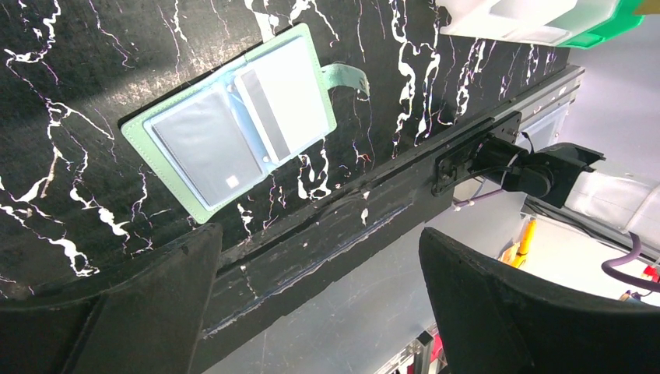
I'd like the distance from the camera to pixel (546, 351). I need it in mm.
approximately 65 millimeters
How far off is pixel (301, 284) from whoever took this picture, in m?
approximately 0.425 meters
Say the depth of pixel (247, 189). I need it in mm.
approximately 302 millimeters
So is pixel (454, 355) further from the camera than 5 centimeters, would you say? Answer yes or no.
yes
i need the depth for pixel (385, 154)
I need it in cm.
approximately 40.3 centimeters
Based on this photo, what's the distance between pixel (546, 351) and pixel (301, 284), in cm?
approximately 37.7 centimeters
